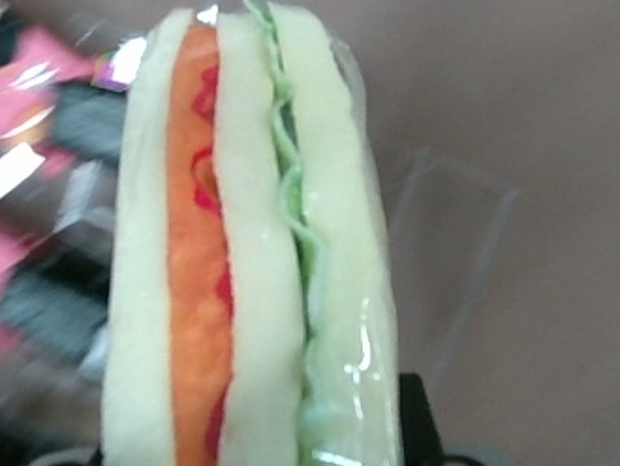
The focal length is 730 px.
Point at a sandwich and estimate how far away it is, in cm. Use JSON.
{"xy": [252, 421], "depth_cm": 11.8}
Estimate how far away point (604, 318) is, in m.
0.42
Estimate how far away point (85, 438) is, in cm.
39.3
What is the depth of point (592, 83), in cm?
40.4
